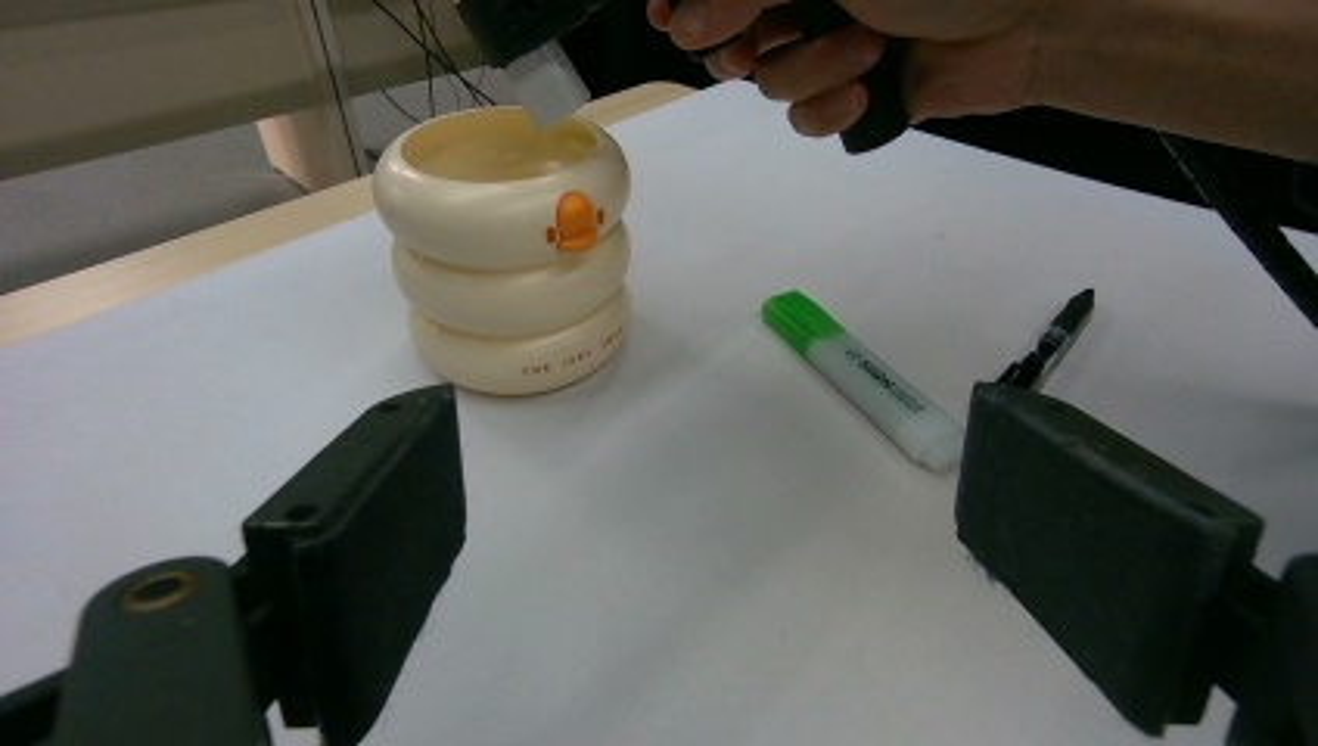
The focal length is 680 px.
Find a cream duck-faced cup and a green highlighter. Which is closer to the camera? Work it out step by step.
Cream duck-faced cup: pixel (508, 247), depth ≈ 24.8 cm
Green highlighter: pixel (862, 377), depth ≈ 29.8 cm
Depths: 24.8 < 29.8
Closer: cream duck-faced cup
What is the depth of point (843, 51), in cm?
21.6
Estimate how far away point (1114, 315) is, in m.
0.364
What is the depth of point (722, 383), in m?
0.313
